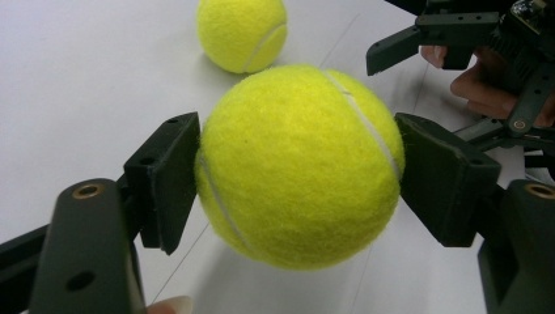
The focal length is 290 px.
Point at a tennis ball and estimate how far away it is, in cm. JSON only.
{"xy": [299, 166], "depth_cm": 7.4}
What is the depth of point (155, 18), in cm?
24.4
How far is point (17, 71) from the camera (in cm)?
18.5
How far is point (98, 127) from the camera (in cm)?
17.8
